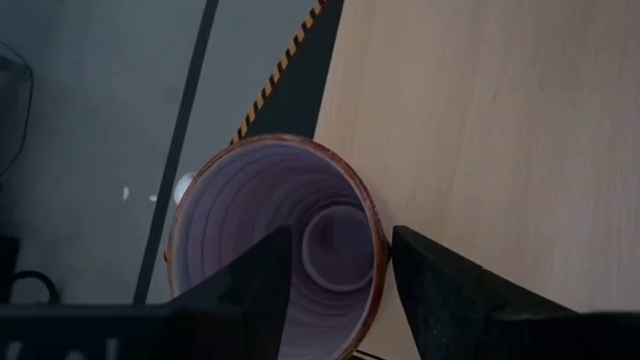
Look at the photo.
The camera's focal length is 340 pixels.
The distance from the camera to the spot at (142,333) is 3.4 centimetres.
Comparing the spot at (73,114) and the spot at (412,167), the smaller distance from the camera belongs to the spot at (412,167).
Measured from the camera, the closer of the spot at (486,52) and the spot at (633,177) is the spot at (633,177).
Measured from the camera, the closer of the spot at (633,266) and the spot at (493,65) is the spot at (633,266).
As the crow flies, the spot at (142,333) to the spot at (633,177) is 22.0 centimetres.
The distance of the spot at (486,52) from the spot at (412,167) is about 8.0 centimetres.
